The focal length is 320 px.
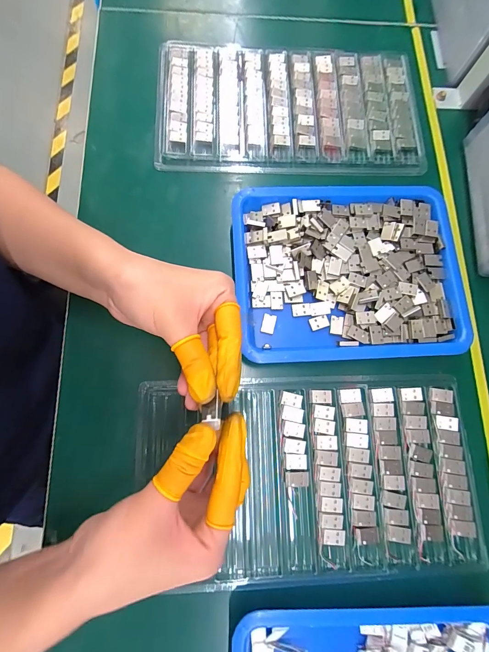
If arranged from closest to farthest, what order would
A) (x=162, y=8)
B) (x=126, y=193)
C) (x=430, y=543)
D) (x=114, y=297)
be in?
(x=114, y=297) < (x=430, y=543) < (x=126, y=193) < (x=162, y=8)

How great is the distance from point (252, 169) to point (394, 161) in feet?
0.517

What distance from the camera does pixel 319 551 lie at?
267 mm

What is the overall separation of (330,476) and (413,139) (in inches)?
14.35

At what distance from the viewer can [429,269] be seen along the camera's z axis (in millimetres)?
315

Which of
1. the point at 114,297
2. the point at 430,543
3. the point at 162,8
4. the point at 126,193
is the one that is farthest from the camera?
the point at 162,8

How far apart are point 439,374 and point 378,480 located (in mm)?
118

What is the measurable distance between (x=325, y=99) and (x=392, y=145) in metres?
0.093

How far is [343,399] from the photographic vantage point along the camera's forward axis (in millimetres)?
297

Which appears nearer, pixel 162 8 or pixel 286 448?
pixel 286 448

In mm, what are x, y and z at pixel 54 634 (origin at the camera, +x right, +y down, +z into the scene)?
(-105, 171, 180)

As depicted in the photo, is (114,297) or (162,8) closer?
(114,297)

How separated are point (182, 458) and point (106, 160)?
0.322 meters

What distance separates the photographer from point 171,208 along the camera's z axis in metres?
0.342

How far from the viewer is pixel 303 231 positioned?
0.312 m

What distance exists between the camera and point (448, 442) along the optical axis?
291mm

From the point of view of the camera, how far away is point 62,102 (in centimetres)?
127.0

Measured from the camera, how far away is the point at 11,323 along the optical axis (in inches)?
10.58

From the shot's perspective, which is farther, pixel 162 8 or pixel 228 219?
pixel 162 8

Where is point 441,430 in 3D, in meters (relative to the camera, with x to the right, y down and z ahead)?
(0.179, 0.095, 0.295)

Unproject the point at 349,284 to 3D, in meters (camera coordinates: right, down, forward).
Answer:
(0.102, -0.041, 0.313)

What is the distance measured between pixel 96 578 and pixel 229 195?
1.081 feet

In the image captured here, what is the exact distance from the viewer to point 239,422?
0.202 meters
